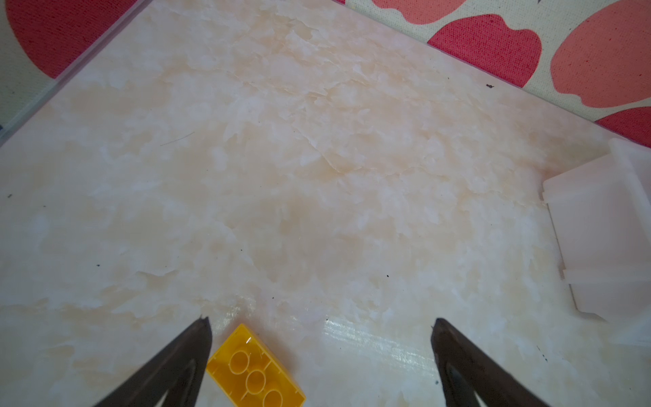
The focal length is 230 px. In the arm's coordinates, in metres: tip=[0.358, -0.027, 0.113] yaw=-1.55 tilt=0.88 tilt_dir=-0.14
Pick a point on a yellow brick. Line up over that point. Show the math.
Yellow brick: at (255, 370)
Spot straight below the gripper: (294, 316)
Gap right in the image ≈ -0.028 m
Gap up in the image ≈ -0.029 m
Image right, in the arm's axes = (cos(yaw), sin(yaw)) = (cos(-1.55), sin(-1.55)) = (0.021, -1.000)
Image up, in the arm's axes = (-sin(yaw), cos(yaw)) = (1.000, 0.021)
Move = gap right × image right + gap up × image up = -0.028 × (0.021, -1.000) + (-0.029) × (1.000, 0.021) = (-0.030, 0.027) m
Target = tip + move = (0.358, -0.027) + (-0.030, 0.027) = (0.328, 0.000) m
Distance to move = √((-0.030)² + 0.027²) = 0.040 m
Lined up already (within 0.02 m)? 0.040 ≥ 0.02, so no
